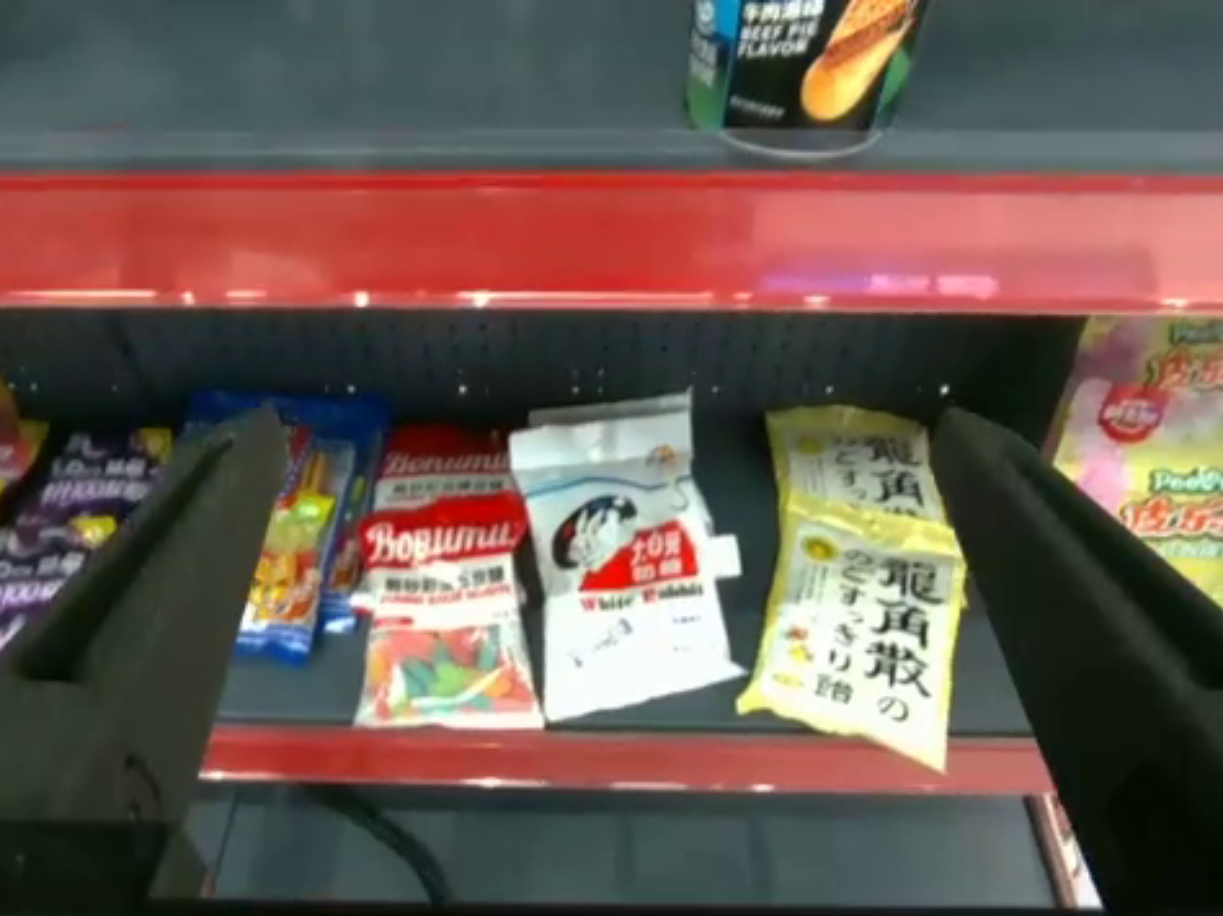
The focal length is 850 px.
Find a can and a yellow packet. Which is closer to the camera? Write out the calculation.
Can: at (795, 78), depth: about 23.4 cm
Yellow packet: at (855, 669), depth: about 57.1 cm
Depths: 23.4 < 57.1
Closer: can
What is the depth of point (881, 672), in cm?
56.9
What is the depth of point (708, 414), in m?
0.747
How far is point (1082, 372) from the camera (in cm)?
62.7
